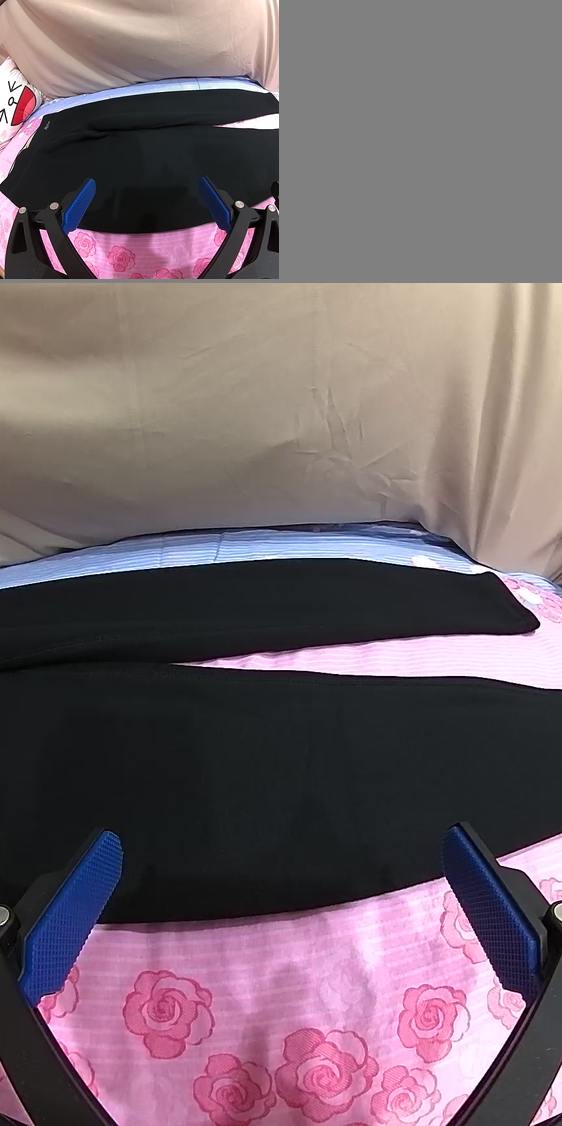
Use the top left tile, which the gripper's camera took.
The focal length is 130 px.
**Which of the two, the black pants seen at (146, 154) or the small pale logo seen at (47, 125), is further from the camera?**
small pale logo

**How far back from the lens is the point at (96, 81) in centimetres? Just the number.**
43.6

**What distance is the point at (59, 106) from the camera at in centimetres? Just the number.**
46.7

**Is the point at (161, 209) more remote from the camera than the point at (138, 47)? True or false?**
False

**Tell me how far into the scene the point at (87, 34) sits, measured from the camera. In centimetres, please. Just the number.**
26.2

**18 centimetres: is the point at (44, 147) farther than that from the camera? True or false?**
True

